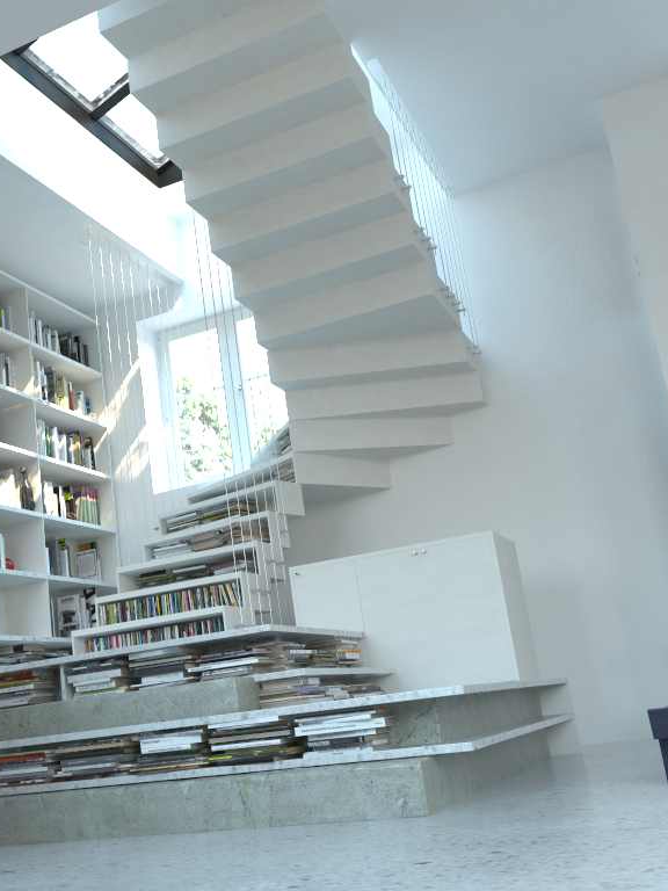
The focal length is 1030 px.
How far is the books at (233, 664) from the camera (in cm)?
398.2
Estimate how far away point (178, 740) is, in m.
3.48
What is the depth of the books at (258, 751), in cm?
335.2
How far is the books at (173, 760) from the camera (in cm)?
346.9
